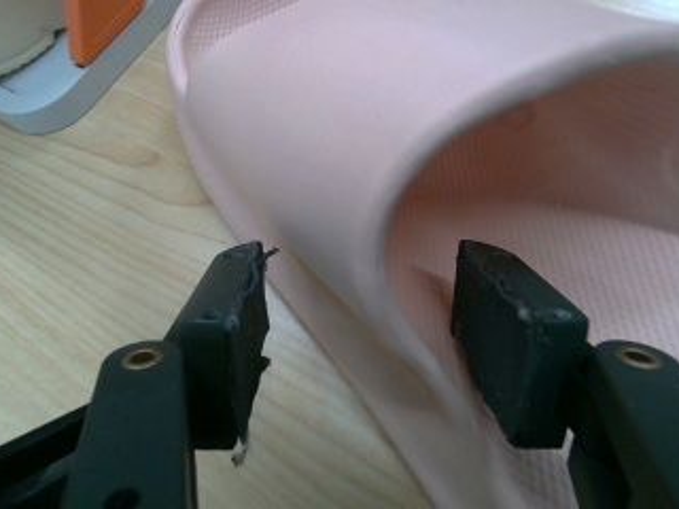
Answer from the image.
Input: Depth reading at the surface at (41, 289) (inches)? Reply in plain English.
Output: It's roughly 6 inches from the lens.
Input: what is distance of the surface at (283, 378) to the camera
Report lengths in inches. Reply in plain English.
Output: Its depth is about 5 inches.
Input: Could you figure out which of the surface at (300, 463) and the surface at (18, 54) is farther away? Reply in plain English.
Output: The surface at (18, 54) sits farther back.
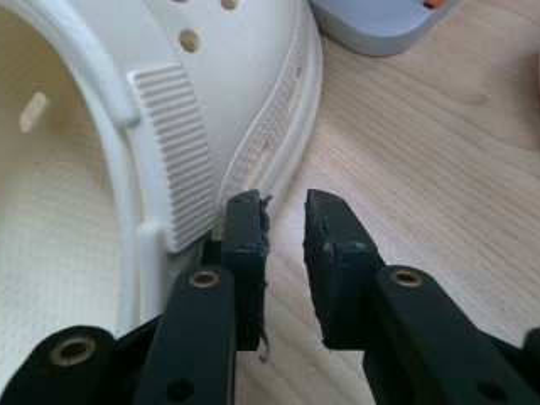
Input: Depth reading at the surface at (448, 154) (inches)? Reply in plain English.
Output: It's roughly 6 inches from the lens.
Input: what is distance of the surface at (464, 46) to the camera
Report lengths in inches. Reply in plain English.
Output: Its depth is about 7 inches.
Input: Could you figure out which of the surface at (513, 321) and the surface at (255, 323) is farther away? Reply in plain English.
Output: The surface at (513, 321) sits farther back.
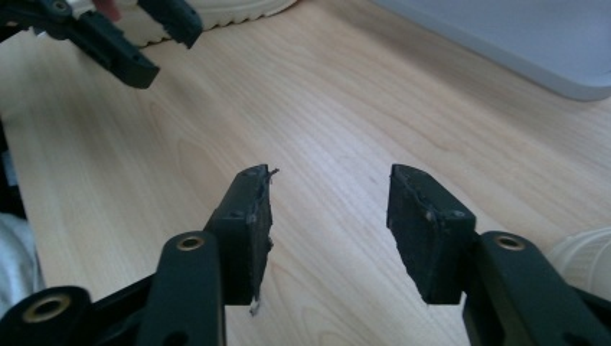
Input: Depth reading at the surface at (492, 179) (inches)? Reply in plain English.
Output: It's roughly 7 inches from the lens.
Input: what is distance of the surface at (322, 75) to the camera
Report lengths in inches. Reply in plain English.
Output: Its depth is about 10 inches.
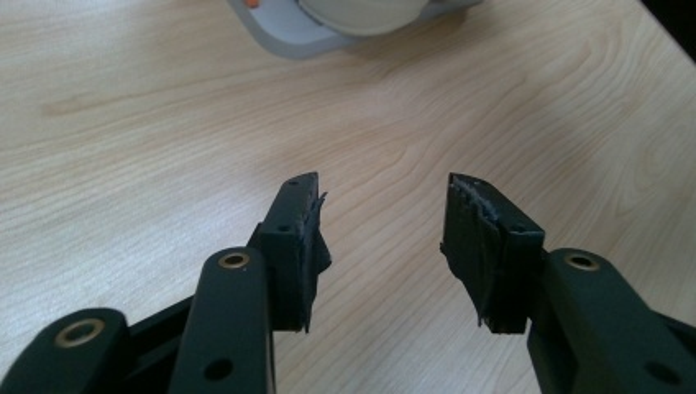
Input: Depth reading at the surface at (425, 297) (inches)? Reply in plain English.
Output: It's roughly 7 inches from the lens.
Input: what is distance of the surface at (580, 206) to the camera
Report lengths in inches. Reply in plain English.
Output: Its depth is about 10 inches.
